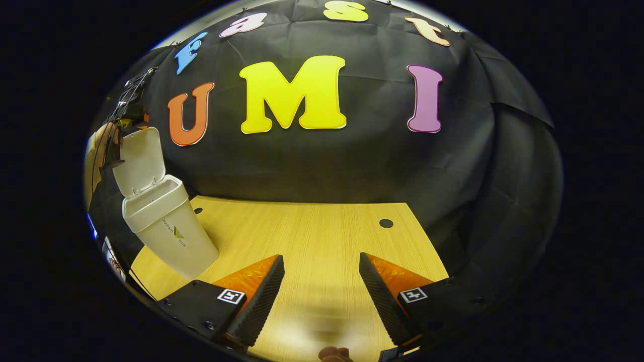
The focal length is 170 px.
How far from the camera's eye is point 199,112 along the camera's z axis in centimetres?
43.9

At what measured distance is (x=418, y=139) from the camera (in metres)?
0.459

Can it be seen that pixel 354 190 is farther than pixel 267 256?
Yes

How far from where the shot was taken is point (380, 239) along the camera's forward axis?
0.470m

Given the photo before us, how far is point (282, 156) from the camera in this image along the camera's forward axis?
20.84 inches

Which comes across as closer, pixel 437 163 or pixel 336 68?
pixel 336 68

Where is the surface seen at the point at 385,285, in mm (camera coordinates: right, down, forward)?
(42, 77, 83)

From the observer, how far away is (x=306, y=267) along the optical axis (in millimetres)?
380

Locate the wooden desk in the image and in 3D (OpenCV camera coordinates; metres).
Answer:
(312, 236), at (-0.036, 0.185, 0.494)

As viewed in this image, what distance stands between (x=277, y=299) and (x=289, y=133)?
541 mm

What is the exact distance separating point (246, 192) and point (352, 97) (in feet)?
1.932

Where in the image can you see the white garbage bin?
(168, 226)

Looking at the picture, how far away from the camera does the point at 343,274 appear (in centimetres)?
35.9

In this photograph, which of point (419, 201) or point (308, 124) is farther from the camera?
point (419, 201)

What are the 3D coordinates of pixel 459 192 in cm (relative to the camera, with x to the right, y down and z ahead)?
(63.4, 3.5, 54.7)

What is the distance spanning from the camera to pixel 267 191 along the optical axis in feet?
2.073

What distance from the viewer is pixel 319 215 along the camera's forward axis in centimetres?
59.8

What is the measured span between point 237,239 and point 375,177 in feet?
1.801

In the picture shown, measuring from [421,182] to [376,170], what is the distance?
0.208 m
